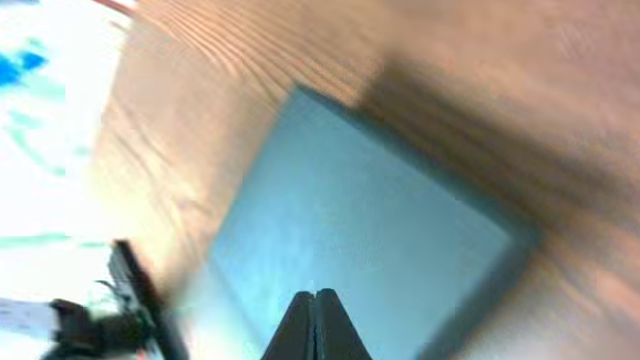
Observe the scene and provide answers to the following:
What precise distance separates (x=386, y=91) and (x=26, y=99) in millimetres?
1120

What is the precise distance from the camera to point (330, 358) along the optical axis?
62 mm

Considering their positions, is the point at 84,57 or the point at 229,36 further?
the point at 84,57

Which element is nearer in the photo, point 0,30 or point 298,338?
point 298,338

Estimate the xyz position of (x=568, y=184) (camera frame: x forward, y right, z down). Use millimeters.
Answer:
(238, 163, 3)

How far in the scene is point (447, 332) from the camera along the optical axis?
0.21 meters

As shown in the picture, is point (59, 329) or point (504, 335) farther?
point (59, 329)

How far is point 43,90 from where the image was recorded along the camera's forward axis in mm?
1003

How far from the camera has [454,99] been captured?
0.29 meters

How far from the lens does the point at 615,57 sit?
0.757ft

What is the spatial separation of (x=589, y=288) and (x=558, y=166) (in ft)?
0.26

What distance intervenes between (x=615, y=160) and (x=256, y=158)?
0.26 meters

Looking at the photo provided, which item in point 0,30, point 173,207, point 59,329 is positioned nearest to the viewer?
point 59,329

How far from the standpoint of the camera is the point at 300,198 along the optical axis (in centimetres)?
27.6

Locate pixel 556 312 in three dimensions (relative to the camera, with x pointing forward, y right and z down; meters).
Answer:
(0.234, 0.153, 0.086)

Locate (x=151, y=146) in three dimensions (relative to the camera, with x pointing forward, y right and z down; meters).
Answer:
(0.658, -0.314, -0.062)

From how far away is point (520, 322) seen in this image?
246mm

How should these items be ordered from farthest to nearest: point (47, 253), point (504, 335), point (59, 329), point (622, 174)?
point (47, 253) → point (59, 329) → point (504, 335) → point (622, 174)

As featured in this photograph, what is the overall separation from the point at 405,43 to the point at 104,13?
1019mm

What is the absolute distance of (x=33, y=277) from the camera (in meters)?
1.24

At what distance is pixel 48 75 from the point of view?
39.11 inches

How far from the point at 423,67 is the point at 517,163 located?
115mm

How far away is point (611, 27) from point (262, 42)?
0.36m
